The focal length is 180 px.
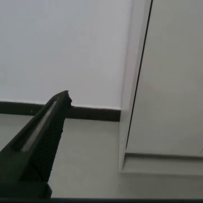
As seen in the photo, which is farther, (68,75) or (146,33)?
(68,75)

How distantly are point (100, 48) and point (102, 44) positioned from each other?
13 mm

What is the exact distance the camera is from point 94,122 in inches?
26.54

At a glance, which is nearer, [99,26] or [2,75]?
[99,26]

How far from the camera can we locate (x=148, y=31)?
0.900 ft

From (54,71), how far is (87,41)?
14.3 centimetres

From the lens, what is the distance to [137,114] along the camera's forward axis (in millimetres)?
381

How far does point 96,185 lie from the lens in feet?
1.711

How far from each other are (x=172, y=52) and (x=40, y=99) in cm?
48.7

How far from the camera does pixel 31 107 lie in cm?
66.6

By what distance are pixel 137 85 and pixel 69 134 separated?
0.377 meters

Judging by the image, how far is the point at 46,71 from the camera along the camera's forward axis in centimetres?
59.0

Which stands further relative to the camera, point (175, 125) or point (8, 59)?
point (8, 59)

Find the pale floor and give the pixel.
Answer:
(86, 152)

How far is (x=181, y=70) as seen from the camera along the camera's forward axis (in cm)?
31.1

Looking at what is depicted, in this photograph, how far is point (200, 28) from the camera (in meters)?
0.266

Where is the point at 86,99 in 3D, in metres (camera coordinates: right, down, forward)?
(-0.049, -0.007, 0.640)

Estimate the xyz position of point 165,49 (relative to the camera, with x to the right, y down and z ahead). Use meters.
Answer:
(0.103, -0.085, 0.290)
